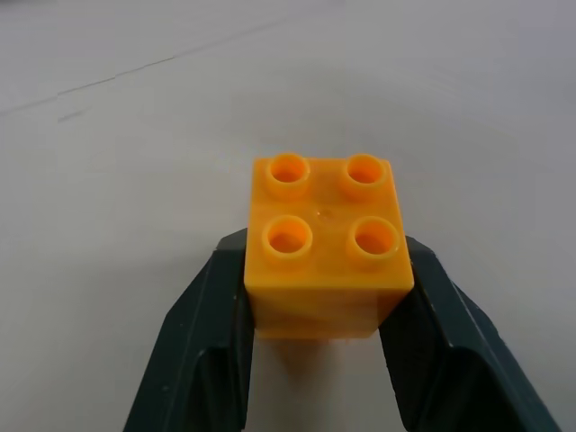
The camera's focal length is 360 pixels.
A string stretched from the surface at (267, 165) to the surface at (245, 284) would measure 26 millimetres.
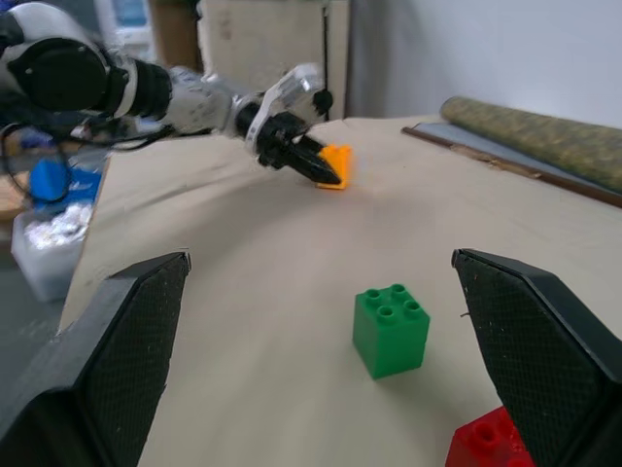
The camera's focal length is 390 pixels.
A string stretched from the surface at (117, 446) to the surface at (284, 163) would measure 401 millimetres.
